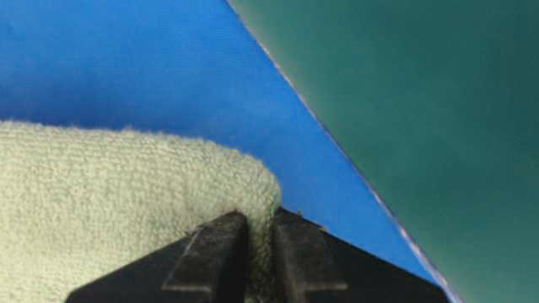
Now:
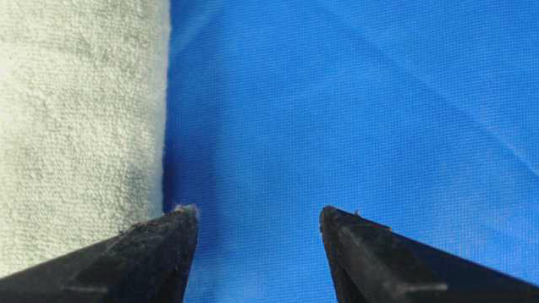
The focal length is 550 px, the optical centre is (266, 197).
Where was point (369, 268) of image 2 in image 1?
on the gripper
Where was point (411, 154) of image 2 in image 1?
out of view
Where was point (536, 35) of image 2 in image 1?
out of view
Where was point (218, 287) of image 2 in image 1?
out of view
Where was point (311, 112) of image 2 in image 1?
out of view
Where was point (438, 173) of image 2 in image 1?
out of view
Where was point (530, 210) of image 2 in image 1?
out of view
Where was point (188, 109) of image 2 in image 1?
out of view
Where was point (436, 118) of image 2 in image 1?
out of view
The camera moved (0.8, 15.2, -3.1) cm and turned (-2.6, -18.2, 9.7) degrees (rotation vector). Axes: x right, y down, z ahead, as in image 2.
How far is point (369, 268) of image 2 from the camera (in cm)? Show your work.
In image 1: it moves with the camera, so can't triangulate
Estimated depth ≈ 10.9 cm
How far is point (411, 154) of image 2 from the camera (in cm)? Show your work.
In image 1: out of view, so can't triangulate
Estimated depth ≈ 25.1 cm
